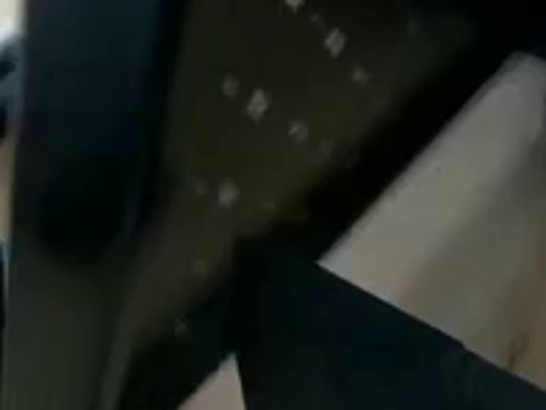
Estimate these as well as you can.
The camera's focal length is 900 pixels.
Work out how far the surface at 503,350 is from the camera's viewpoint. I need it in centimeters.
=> 27.5 centimeters
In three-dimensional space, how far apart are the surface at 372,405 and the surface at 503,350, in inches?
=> 8.2 inches
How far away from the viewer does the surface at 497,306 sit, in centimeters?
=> 28.5 centimeters
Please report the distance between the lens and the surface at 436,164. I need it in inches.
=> 12.6 inches
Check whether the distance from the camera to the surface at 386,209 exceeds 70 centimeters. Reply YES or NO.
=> NO
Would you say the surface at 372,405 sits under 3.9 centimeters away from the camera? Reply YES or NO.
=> NO
